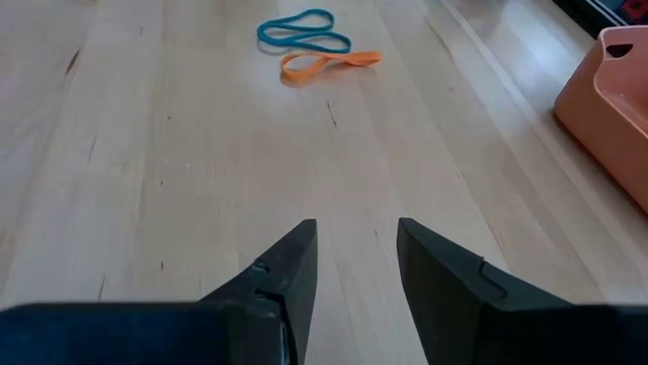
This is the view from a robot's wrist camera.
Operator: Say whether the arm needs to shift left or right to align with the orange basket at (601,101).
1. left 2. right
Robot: 2. right
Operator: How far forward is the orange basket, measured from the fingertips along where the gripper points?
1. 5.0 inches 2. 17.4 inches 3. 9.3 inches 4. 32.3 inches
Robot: 1. 5.0 inches
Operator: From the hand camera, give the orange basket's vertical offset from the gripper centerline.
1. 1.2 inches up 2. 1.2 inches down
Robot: 1. 1.2 inches up
